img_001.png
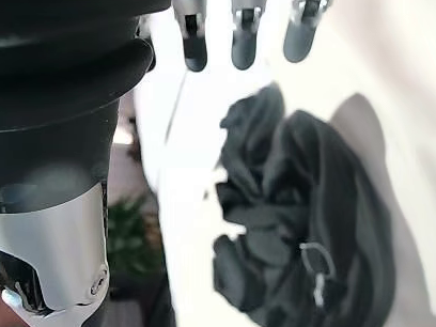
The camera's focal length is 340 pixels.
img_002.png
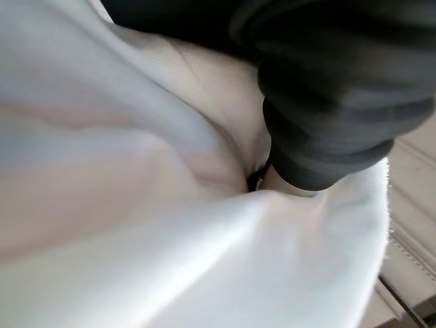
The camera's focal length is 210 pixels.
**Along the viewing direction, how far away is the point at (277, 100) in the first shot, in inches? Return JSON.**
{"answer_in": 16.6}

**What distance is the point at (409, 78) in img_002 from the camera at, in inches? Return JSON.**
{"answer_in": 2.2}

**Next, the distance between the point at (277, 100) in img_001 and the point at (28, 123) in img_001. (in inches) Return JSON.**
{"answer_in": 15.2}

